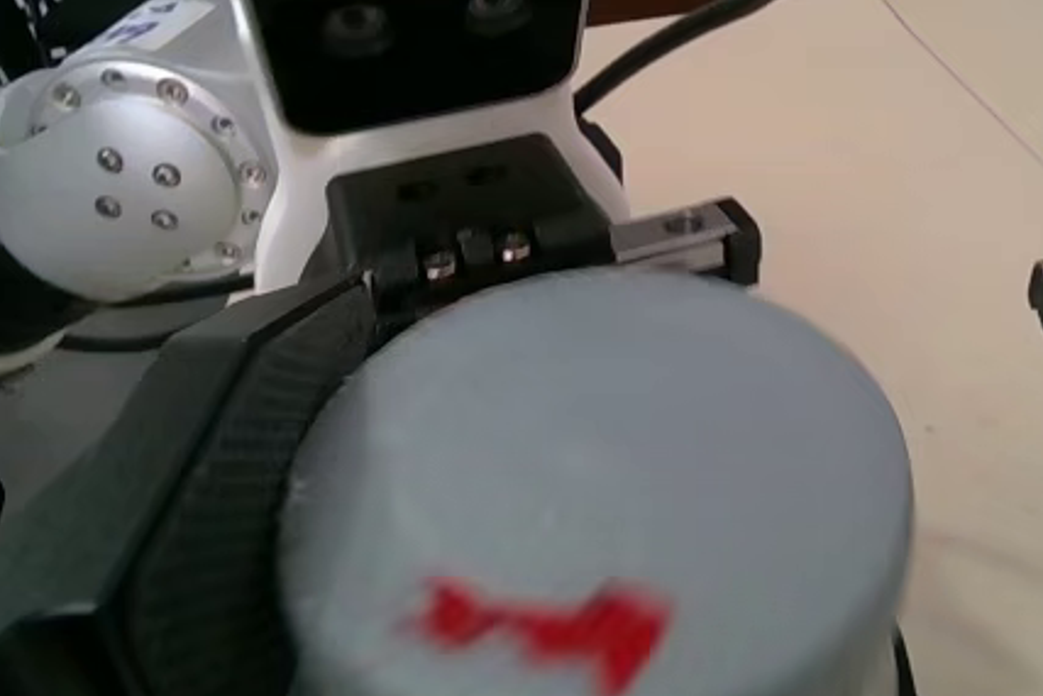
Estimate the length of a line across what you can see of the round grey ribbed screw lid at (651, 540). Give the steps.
Real size ≈ 4.9 cm
Edge pixels: (284, 540), (907, 540)
Apparent size = 907 − 284 = 623 px
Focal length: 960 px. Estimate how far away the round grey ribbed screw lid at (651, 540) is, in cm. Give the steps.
Depth = focal length × real size / apparent size = 960 × 4.9 / 623 = 7.6 cm
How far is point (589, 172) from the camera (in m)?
0.155
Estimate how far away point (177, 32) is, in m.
0.220
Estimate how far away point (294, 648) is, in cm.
7.0
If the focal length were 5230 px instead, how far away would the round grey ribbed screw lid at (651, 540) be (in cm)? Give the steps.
Depth = focal length × real size / apparent size = 5230 × 4.9 / 623 = 41.1 cm
